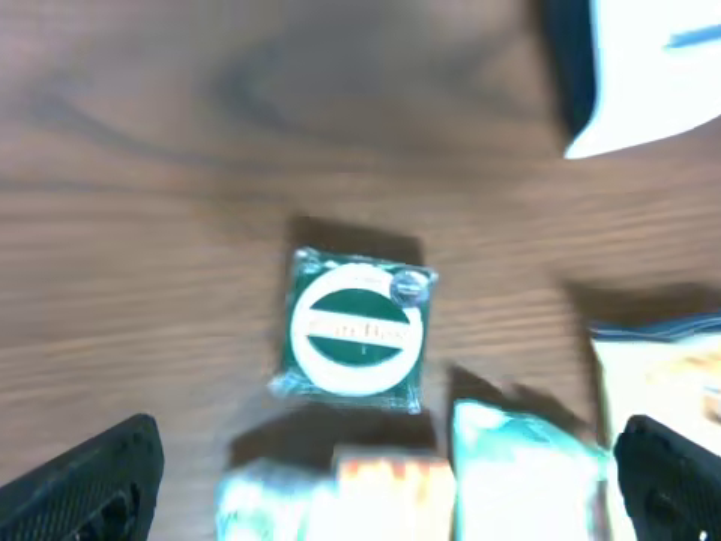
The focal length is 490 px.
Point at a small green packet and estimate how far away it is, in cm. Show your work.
Location: (356, 322)
Endpoints: (344, 402), (362, 258)
Span in pixels = sqrt((362 - 344)^2 + (402 - 258)^2) = 145 px
True span: about 6.4 cm
Depth = focal length * true span / span in pixels = 490 * 6.4 / 145 = 21.6 cm
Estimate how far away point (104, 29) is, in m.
0.231
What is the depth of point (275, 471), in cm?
20.8
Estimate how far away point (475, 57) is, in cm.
25.3
